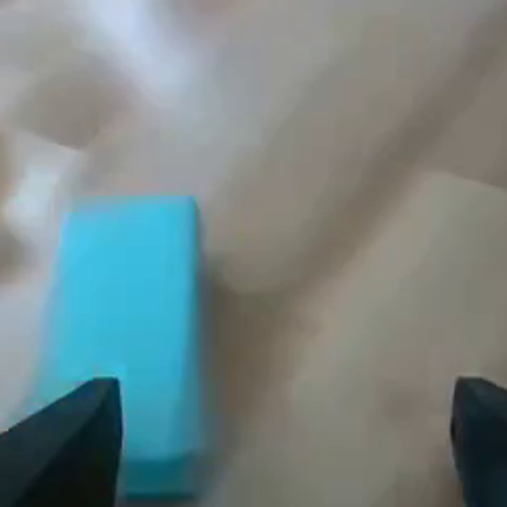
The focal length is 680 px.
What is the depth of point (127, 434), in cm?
11.7
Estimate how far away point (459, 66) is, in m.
0.176
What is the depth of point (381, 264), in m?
0.146
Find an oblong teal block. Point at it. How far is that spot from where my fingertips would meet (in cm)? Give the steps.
Where the fingertips would meet: pixel (294, 413), depth ≈ 11.0 cm
Oblong teal block: pixel (127, 333), depth ≈ 12.8 cm
Ahead = object depth − fingertip depth = 12.8 − 11.0 = 1.8 cm
Right of the fingertips ≈ -3.0 cm
Down from the fingertips ≈ -1.2 cm
Total distance = √(ahead² + right² + down²) = √(1.8² + (-3.0)² + (-1.2)²) = 3.7 cm
